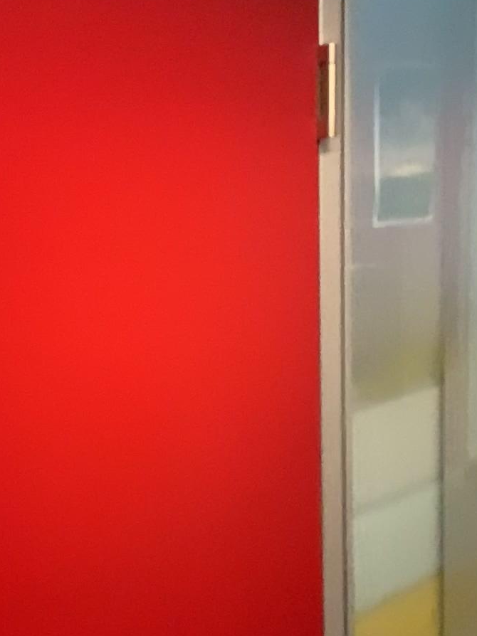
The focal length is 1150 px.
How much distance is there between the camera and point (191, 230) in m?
1.36

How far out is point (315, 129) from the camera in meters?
1.55

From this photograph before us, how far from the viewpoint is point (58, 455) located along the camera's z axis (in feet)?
4.02

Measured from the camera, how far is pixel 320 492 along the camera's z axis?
64.5 inches

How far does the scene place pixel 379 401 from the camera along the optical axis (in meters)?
1.95

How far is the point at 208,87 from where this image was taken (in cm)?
137

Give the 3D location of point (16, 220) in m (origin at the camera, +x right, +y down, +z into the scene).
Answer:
(-0.23, -0.10, 1.15)

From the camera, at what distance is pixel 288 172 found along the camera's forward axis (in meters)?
1.50

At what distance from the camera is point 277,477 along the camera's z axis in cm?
154

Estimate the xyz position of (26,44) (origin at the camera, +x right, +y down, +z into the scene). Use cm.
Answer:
(-21, -28, 114)

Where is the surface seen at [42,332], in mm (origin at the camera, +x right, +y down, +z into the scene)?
(-205, 15, 1192)

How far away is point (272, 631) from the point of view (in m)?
1.56
